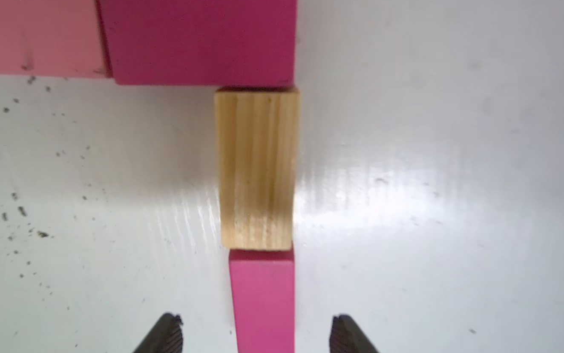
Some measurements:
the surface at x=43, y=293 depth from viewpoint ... 15 cm.
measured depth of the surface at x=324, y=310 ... 15 cm.
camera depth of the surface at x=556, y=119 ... 11 cm.
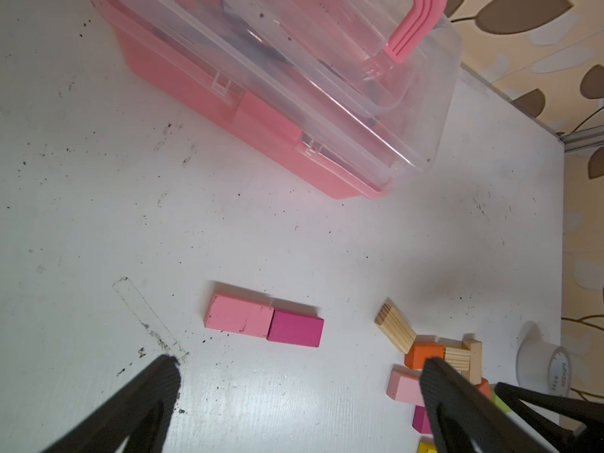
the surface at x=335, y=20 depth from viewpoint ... 17 cm.
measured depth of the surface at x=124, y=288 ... 21 cm.
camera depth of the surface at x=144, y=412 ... 8 cm.
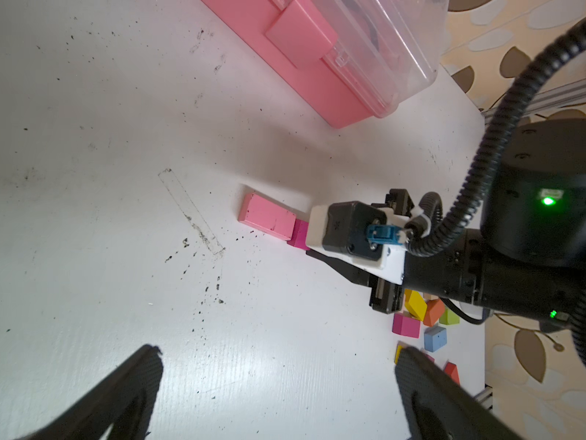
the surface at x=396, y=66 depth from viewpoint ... 24 cm.
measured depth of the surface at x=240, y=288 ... 24 cm.
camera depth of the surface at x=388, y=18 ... 21 cm.
